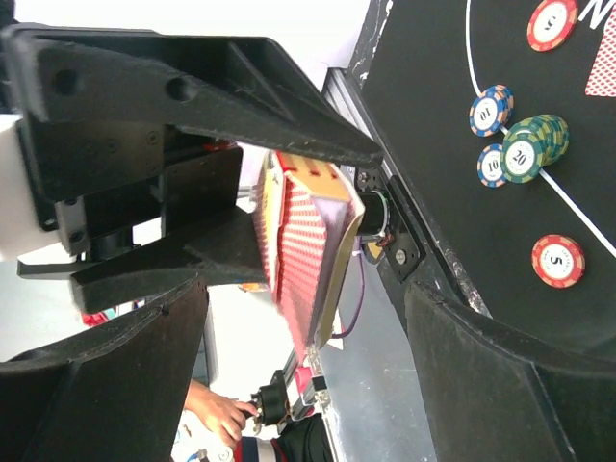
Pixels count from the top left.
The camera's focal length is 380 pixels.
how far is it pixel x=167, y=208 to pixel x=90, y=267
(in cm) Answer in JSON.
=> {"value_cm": 4.3}
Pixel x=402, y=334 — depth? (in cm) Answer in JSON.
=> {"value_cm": 52.4}
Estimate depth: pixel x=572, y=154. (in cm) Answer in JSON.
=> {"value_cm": 28.3}
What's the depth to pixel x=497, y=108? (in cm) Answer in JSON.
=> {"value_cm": 33.1}
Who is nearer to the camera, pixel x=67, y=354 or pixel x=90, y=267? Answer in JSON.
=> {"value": "pixel x=67, y=354"}
